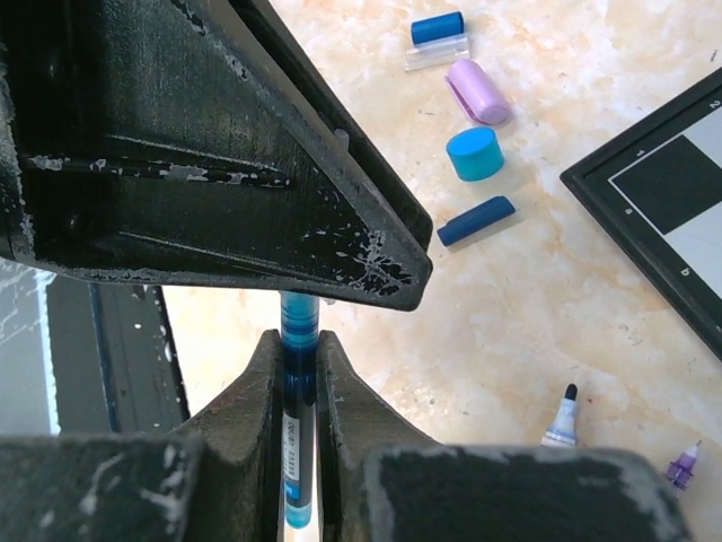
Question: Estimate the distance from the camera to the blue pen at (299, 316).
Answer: About 11.9 cm.

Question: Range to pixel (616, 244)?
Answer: About 25.2 cm.

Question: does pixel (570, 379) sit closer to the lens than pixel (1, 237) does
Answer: No.

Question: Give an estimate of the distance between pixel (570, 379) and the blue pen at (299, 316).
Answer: About 17.5 cm.

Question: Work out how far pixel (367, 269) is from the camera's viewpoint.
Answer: About 9.9 cm.

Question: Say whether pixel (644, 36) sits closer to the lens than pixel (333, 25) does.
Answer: Yes.

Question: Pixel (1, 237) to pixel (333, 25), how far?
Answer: About 33.3 cm.

